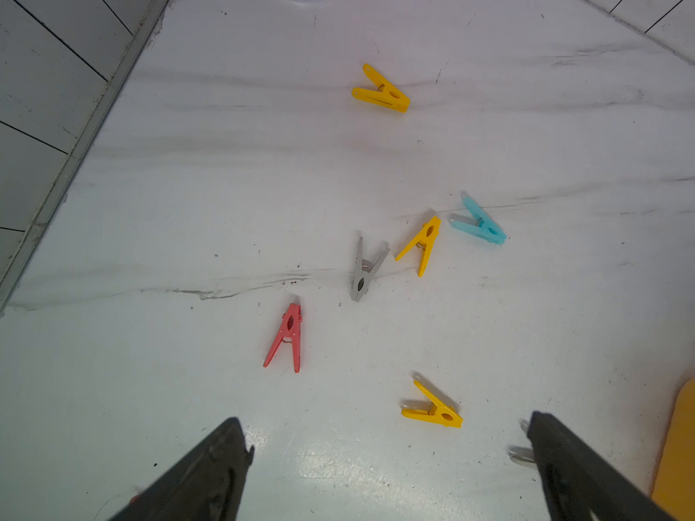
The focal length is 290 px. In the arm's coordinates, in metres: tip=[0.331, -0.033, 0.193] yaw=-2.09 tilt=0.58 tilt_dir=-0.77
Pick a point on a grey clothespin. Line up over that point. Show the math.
Grey clothespin: at (365, 268)
Going straight down, the gripper lands at: (346, 337)
Gap right in the image ~ 0.016 m
Gap up in the image ~ 0.060 m
Image right, in the arm's axes = (cos(yaw), sin(yaw)) = (cos(-2.09), sin(-2.09)) = (-0.496, -0.868)
Image up, in the arm's axes = (-sin(yaw), cos(yaw)) = (0.868, -0.496)
Move = gap right * image right + gap up * image up = 0.016 * (-0.496, -0.868) + 0.060 * (0.868, -0.496) = (0.044, -0.044) m
New position = tip + move = (0.331, -0.033) + (0.044, -0.044) = (0.375, -0.077) m
Length of the move = sqrt(0.044**2 + (-0.044)**2) = 0.062 m
Lined up before the move (within 0.02 m)? 0.062 >= 0.02, so no
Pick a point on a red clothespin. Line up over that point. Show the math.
Red clothespin: at (289, 330)
Going straight down, the gripper lands at: (346, 337)
Gap right in the image ~ -0.051 m
Gap up in the image ~ 0.008 m
Image right, in the arm's axes = (cos(yaw), sin(yaw)) = (cos(-2.09), sin(-2.09)) = (-0.496, -0.868)
Image up, in the arm's axes = (-sin(yaw), cos(yaw)) = (0.868, -0.496)
Move = gap right * image right + gap up * image up = -0.051 * (-0.496, -0.868) + 0.008 * (0.868, -0.496) = (0.032, 0.040) m
New position = tip + move = (0.331, -0.033) + (0.032, 0.040) = (0.363, 0.007) m
Length of the move = sqrt(0.032**2 + 0.040**2) = 0.051 m
Lined up before the move (within 0.02 m)? 0.051 >= 0.02, so no
